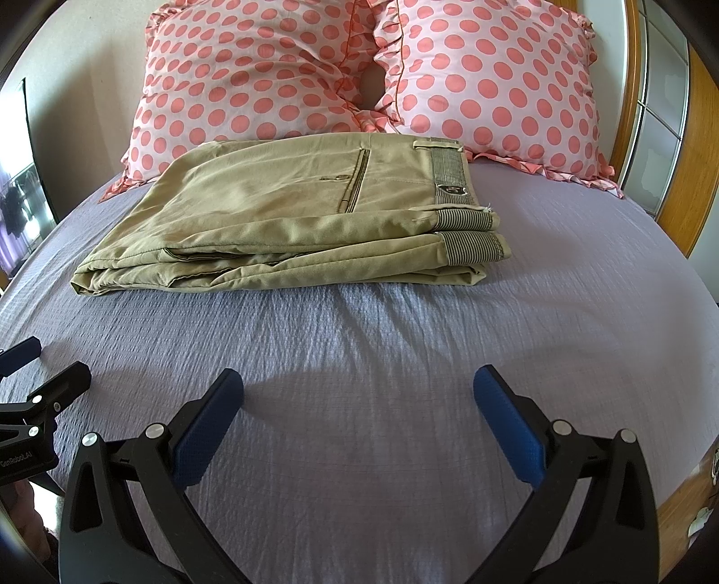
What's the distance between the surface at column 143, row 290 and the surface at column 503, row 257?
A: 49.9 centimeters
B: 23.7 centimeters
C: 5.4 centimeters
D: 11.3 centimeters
B: 23.7 centimeters
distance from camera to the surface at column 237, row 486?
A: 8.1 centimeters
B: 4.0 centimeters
A: 8.1 centimeters
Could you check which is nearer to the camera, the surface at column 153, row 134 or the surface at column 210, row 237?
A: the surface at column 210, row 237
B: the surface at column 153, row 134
A: the surface at column 210, row 237
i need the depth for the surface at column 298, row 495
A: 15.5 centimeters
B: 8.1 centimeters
B: 8.1 centimeters
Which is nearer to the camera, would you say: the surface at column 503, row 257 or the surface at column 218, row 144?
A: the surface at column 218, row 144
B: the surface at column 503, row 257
B: the surface at column 503, row 257
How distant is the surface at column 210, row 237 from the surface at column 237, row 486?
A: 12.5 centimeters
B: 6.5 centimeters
A: 12.5 centimeters
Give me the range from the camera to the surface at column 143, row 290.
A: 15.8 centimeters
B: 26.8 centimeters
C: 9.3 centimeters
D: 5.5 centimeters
A: 15.8 centimeters
